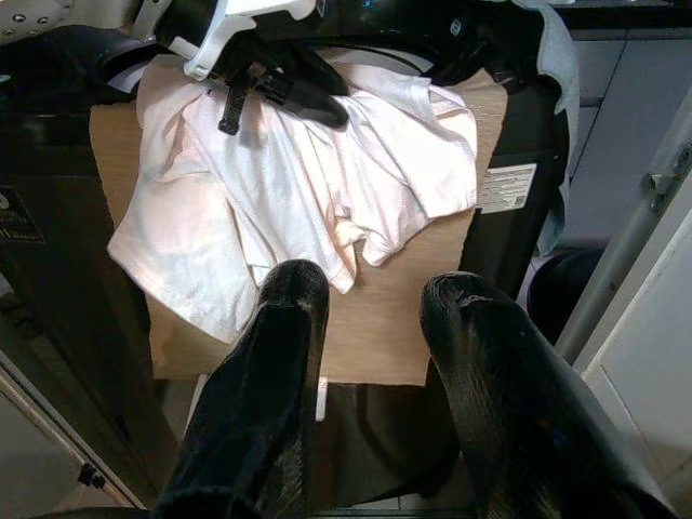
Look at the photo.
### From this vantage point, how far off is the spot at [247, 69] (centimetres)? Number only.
28.2

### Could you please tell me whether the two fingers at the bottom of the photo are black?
Yes, they're black.

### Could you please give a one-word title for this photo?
Laundry

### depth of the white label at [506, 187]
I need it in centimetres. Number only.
39.1

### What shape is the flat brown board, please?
Roughly rectangular.

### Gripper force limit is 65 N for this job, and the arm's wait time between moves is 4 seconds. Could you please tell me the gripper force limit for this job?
The gripper force limit is 65 N.

